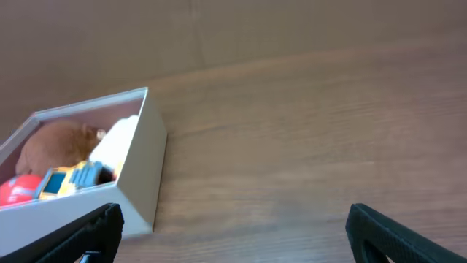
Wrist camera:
Which side would I find the red ball on relative to my fingers, left or right?
left

Is the brown plush further left than the gripper is?
yep

how far do the fingers have to go forward to get to the brown plush
Measure in mm.
212

